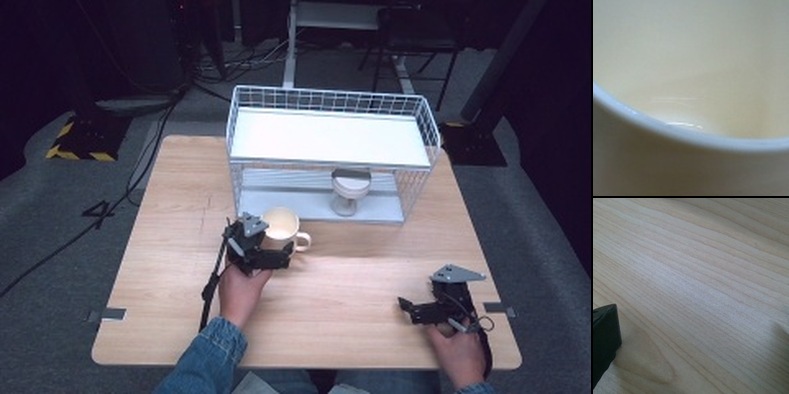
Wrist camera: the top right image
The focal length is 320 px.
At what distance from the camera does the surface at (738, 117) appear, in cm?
14.8
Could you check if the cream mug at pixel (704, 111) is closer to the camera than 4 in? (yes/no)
no
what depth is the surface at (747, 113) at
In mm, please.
143
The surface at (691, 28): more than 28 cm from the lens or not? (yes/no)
no
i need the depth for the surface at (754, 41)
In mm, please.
126
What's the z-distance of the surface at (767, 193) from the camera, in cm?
7.3
